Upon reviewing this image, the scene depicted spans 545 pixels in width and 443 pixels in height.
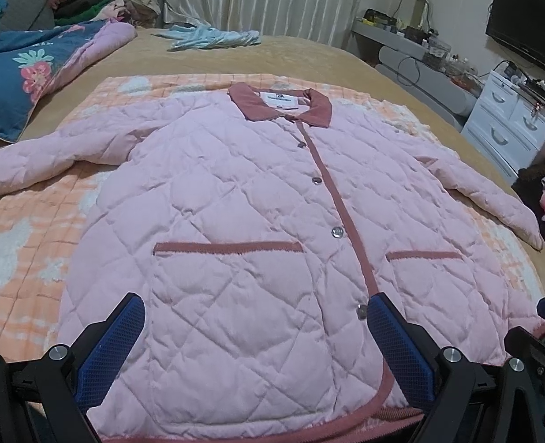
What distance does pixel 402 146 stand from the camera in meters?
0.510

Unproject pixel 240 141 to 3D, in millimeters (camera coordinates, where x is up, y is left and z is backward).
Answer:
(128, 51, -420)

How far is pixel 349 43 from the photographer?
2.483 meters

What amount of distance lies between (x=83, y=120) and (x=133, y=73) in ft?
1.346

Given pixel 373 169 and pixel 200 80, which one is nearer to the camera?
pixel 373 169

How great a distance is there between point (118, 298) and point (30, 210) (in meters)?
0.235

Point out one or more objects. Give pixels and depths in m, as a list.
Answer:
- big pink jacket (237, 224): 0.280 m
- bed (320, 56): 1.184 m
- dark pink collar (281, 107): 0.559 m

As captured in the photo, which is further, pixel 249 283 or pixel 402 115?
pixel 402 115

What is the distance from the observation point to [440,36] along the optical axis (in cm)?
166.8

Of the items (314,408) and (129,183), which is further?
(129,183)

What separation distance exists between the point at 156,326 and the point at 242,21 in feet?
9.462

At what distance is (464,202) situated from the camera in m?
0.461

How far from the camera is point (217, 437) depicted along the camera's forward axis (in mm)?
158

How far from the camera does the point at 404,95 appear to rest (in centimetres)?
97.6

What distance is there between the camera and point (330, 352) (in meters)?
0.211

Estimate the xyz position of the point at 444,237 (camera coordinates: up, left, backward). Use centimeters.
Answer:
(-2.3, -25.4, -34.1)

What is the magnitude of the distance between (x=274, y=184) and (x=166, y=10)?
268.4cm

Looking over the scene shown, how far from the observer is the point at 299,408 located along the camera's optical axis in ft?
0.591
